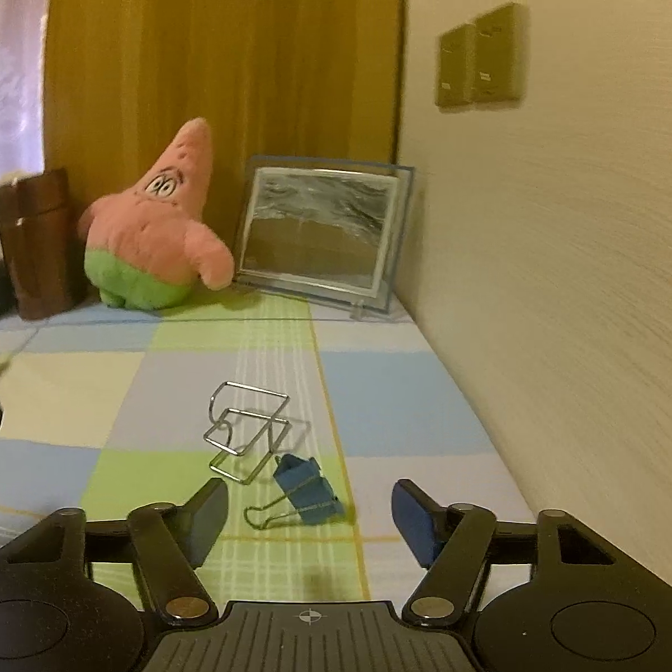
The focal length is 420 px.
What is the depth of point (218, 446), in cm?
28.7
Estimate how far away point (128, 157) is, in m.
0.469
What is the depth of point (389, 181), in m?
0.426
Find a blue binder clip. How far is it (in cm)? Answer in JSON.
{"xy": [308, 490], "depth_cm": 22.1}
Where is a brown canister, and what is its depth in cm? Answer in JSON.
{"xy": [35, 223], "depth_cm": 41.4}
